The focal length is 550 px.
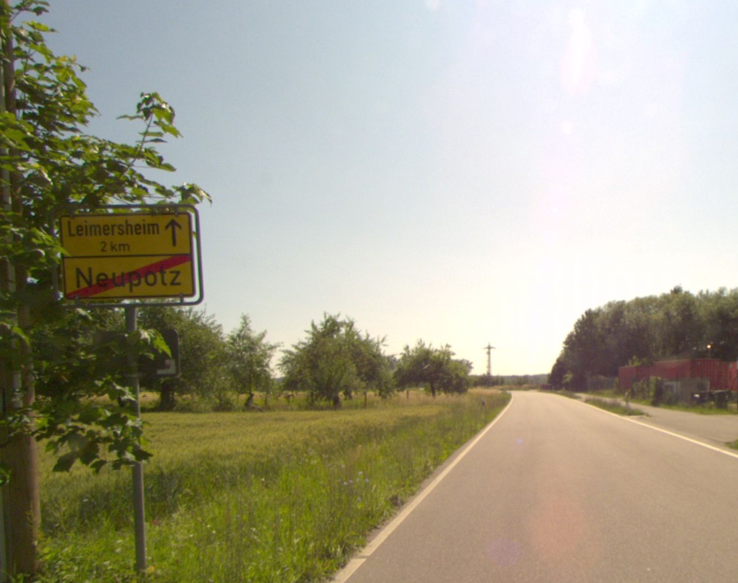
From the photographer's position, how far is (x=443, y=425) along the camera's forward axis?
1680cm

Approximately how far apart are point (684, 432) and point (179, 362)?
32039 millimetres

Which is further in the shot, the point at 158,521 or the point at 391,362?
the point at 391,362

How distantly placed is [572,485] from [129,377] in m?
6.60

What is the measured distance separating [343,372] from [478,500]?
3024 cm

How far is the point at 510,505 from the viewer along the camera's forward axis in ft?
22.9

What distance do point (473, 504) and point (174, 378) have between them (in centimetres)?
3267

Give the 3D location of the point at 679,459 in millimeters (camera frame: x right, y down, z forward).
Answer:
(6174, 3287, 9559)

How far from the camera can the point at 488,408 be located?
26141 mm

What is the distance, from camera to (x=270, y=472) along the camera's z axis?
30.6 ft

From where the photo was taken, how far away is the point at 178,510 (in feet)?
24.9

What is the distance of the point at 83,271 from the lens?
446 centimetres

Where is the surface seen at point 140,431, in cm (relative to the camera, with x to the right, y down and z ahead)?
(-653, 435, 1860)

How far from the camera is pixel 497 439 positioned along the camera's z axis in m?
15.8

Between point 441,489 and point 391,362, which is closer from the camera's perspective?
point 441,489

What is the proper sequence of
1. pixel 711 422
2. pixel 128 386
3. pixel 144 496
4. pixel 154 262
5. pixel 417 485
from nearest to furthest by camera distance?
pixel 128 386 → pixel 154 262 → pixel 144 496 → pixel 417 485 → pixel 711 422

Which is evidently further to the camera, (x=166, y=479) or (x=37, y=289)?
(x=166, y=479)

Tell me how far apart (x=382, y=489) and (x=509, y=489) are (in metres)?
2.02

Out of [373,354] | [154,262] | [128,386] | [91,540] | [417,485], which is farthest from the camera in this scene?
[373,354]

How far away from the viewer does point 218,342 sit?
3629 cm

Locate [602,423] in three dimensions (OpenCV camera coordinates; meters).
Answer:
(8.89, 4.97, 19.35)

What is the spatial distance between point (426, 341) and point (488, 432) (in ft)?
96.5

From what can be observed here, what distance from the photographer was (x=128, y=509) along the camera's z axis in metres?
7.09
